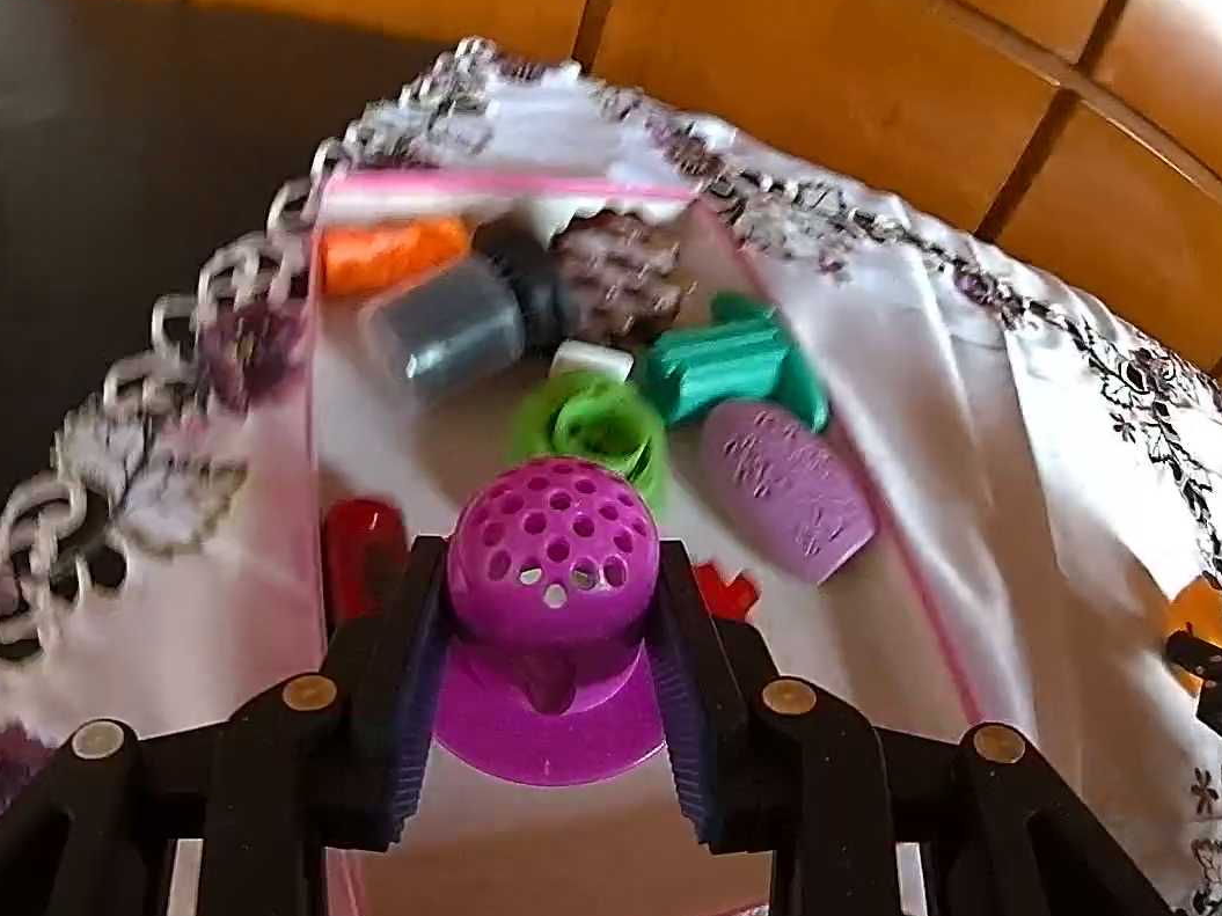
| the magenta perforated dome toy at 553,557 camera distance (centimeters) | 9.8 |
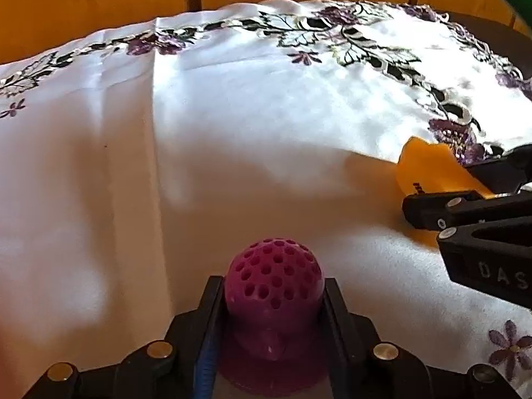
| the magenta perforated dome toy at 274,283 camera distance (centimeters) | 9.5 |
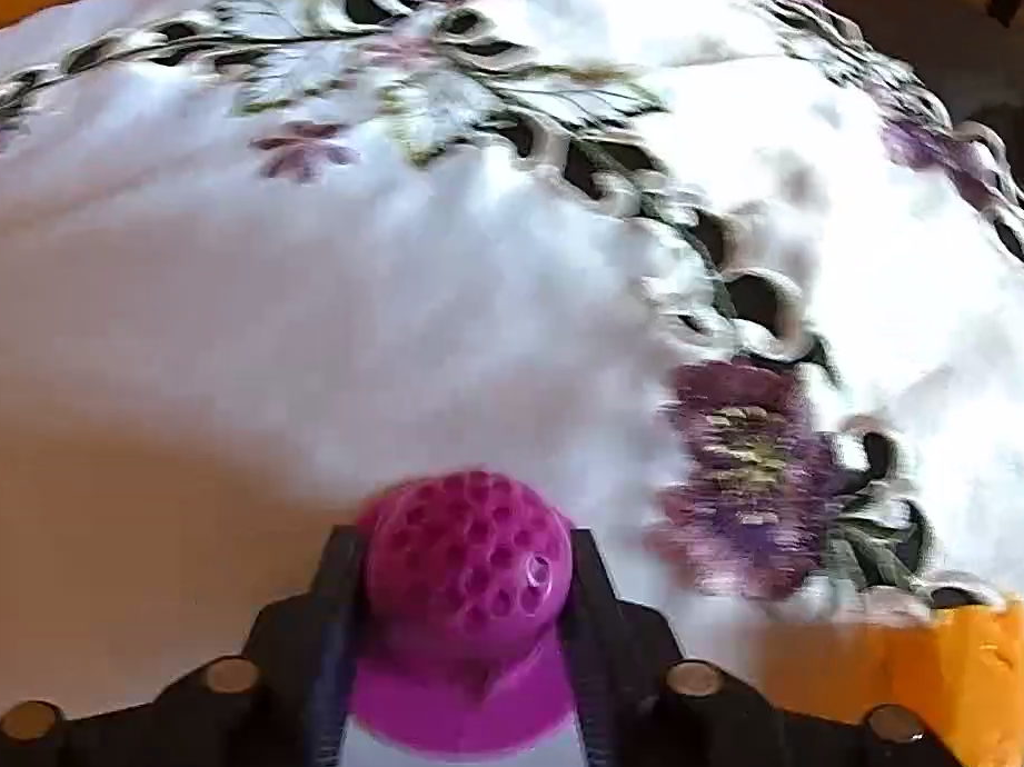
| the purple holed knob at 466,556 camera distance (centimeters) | 9.6 |
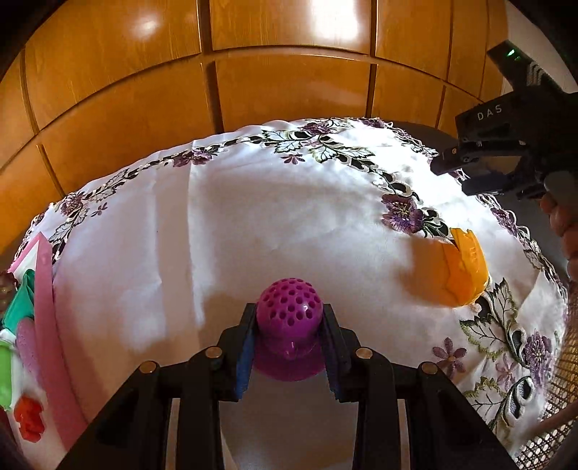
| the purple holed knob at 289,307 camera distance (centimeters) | 9.6 |
